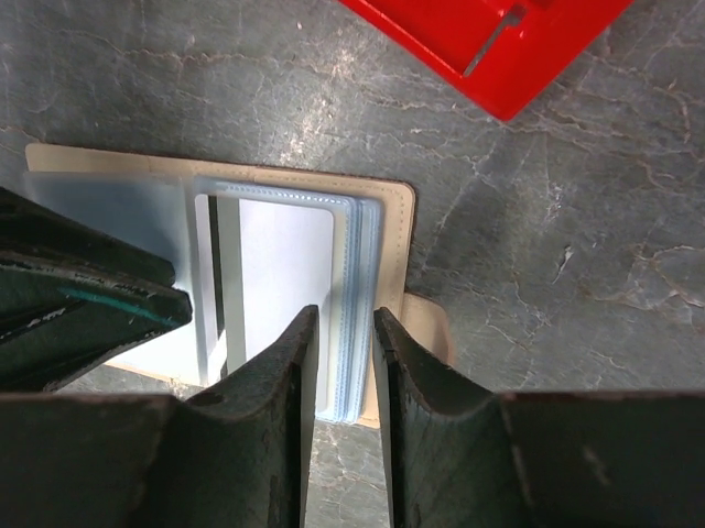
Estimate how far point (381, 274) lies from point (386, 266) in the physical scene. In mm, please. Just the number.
4
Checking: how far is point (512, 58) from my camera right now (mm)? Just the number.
89
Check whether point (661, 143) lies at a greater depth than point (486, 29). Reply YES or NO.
YES
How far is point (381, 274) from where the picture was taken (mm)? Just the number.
161
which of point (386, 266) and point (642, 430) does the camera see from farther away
point (386, 266)
